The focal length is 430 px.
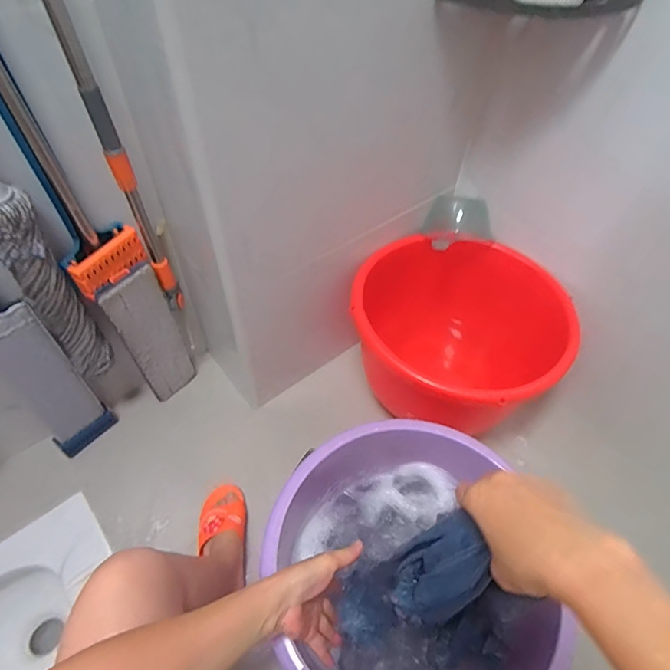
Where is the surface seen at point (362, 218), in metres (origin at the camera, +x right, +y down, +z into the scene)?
(0.058, -0.243, 0.891)

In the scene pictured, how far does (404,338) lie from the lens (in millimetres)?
1115

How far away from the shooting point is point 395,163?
850 mm

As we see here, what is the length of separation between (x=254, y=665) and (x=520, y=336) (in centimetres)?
85.5

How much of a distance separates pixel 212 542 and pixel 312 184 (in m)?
0.681

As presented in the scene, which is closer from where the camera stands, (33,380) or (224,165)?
(224,165)

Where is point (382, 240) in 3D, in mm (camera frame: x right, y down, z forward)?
(110, -220, 991)

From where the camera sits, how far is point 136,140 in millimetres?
660

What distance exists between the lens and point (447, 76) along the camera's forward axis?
2.509 feet

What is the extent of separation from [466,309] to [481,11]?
58.4 centimetres

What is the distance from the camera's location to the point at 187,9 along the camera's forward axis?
1.434 feet

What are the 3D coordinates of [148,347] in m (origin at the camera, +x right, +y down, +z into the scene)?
(-0.396, 0.027, 0.905)

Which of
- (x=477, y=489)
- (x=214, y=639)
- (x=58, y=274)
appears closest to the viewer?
(x=477, y=489)

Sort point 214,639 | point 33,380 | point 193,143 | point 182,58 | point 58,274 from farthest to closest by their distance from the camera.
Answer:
point 33,380 → point 58,274 → point 193,143 → point 182,58 → point 214,639

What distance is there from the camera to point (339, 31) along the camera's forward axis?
1.914 feet

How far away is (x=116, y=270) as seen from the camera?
76.2 centimetres

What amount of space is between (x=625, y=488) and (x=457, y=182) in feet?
2.610

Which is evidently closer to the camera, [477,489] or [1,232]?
[477,489]

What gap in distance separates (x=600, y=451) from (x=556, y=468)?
0.106 metres

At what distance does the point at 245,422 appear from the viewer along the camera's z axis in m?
1.051

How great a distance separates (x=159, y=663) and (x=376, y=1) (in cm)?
78.5

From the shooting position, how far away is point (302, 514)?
2.168ft

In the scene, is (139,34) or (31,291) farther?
(31,291)
